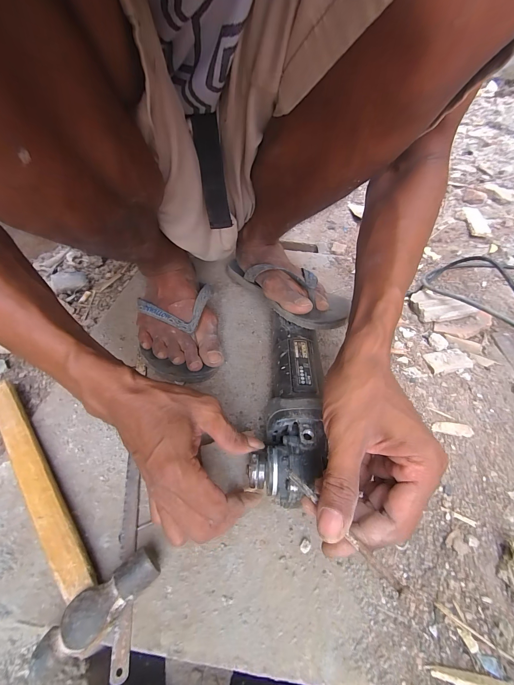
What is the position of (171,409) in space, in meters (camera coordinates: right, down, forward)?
(-0.066, 0.052, 0.217)

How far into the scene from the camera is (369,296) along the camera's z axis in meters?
0.241

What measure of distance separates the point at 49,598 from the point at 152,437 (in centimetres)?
16.3

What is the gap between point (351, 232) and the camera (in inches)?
24.08

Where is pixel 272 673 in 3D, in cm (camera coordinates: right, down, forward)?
(1.1, 23.9, 20.1)

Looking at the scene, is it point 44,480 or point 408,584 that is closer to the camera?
point 408,584

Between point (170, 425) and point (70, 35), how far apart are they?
21.4 centimetres

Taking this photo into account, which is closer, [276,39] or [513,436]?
[276,39]

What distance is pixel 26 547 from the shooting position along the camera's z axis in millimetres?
243

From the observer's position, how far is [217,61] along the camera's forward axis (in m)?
0.195

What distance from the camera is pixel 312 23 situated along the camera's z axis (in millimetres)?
141

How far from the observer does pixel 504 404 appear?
334mm

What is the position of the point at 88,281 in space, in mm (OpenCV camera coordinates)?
(-307, -112, 506)

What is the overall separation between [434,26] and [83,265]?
58.2 cm

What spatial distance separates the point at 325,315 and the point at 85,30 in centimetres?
29.5

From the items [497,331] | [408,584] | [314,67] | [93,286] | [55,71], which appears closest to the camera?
[55,71]

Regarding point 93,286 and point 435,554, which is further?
point 93,286

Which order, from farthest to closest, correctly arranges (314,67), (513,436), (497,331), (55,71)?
(497,331)
(513,436)
(314,67)
(55,71)

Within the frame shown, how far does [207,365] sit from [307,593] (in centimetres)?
23.8

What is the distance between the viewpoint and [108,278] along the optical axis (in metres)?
0.520

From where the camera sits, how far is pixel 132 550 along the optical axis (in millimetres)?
242

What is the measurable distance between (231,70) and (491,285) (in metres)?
0.472

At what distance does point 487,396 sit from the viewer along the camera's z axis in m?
0.345
